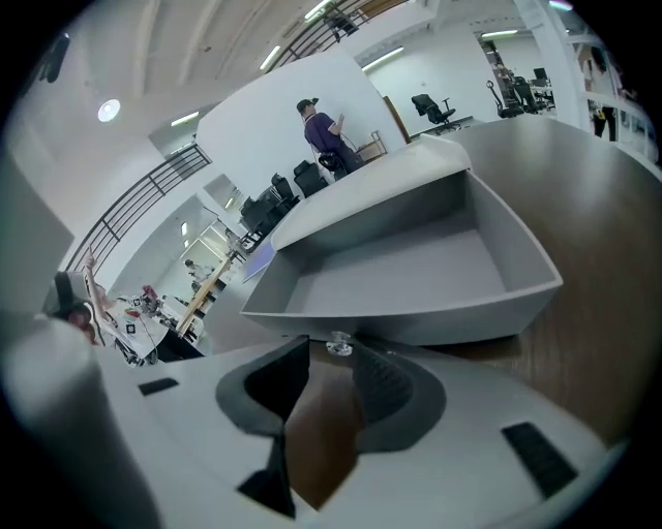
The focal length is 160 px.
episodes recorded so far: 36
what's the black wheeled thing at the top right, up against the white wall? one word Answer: Chair
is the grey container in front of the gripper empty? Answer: Yes, there's nothing inside it.
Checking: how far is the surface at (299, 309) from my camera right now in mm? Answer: 192 mm.
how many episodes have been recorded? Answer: 36 episodes
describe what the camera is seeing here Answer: A gripper with dark fingers is right at a clear knob on an open grey box on a dark brown tabletop, with people and office chairs in a white-walled workspace behind.
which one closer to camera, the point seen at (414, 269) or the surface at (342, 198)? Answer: The point seen at (414, 269).
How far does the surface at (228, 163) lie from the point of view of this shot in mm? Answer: 3269 mm.
